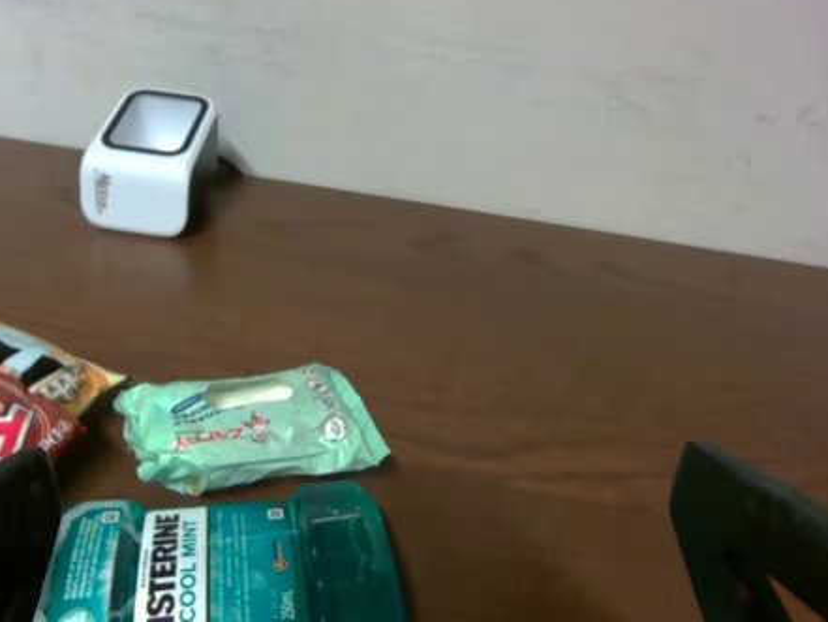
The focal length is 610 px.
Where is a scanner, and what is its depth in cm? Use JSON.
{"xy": [151, 160], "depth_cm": 46.1}
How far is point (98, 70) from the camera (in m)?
0.581
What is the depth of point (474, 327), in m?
0.425
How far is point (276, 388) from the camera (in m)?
0.305
